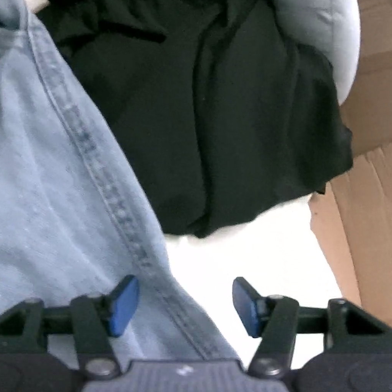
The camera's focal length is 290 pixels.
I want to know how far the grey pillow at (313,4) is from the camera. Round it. 0.14 m
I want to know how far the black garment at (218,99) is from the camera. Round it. 0.14 m
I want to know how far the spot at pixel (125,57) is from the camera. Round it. 0.14 m
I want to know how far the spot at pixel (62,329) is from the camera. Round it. 0.08 m
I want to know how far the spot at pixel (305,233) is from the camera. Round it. 0.28 m
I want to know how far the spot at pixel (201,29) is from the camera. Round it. 0.15 m
